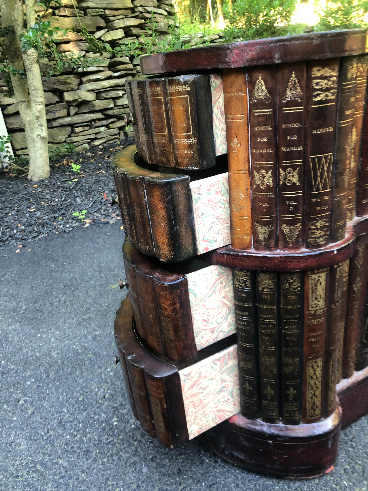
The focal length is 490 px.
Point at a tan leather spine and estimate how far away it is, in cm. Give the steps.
Location: (238, 156)
Edge pixels: (234, 69), (241, 248)
Apparent size = √((241 − 234)² + (248 − 69)²) = 179 px
Real size ≈ 26.0 cm
Distance from the camera = focal length × real size / apparent size = 490 × 26.0 / 179 = 71.2 cm
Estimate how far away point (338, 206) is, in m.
0.75
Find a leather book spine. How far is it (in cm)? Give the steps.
Location: (321, 149)
Edge pixels: (315, 248), (324, 61)
Apparent size = √((324 − 315)² + (248 − 61)²) = 187 px
Real size ≈ 26.5 cm
Distance from the camera = focal length × real size / apparent size = 490 × 26.5 / 187 = 69.4 cm
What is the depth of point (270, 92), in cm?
67.0
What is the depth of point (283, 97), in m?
0.67
